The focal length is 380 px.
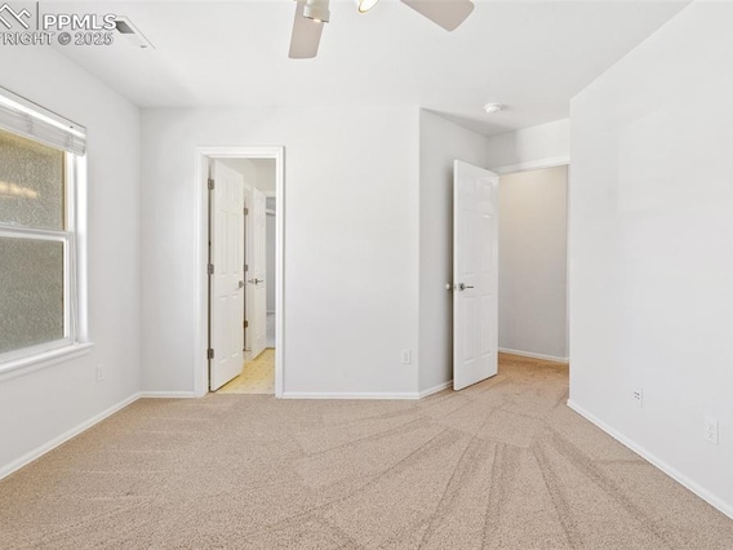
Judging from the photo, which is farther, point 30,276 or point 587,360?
point 587,360

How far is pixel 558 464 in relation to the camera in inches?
86.2

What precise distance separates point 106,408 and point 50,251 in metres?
1.25

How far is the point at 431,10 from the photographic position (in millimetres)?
1610

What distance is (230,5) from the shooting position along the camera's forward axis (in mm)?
2043

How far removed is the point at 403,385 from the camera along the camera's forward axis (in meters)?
3.33

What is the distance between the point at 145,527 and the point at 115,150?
8.84ft

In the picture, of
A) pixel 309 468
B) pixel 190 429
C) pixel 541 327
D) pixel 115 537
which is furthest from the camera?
pixel 541 327

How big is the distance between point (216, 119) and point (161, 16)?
4.06 feet

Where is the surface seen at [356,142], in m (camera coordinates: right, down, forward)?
(-0.08, -1.15, 3.33)

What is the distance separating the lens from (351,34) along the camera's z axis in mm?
2275

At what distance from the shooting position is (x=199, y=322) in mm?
3366

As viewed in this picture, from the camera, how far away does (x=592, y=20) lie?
215cm

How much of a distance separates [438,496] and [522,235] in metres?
3.92

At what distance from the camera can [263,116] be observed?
11.0 feet

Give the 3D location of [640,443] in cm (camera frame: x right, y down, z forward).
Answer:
(168, 103, 234)

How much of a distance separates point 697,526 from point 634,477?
385 millimetres

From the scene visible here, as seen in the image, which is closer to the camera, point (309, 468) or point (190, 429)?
point (309, 468)

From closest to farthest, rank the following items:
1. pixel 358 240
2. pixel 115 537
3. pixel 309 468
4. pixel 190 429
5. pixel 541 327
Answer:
pixel 115 537
pixel 309 468
pixel 190 429
pixel 358 240
pixel 541 327

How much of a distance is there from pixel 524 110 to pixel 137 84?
320 centimetres

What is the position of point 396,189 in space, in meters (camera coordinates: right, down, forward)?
(0.26, -0.75, 3.34)

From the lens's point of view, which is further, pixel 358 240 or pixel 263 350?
pixel 263 350

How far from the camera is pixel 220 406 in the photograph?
3.15 metres
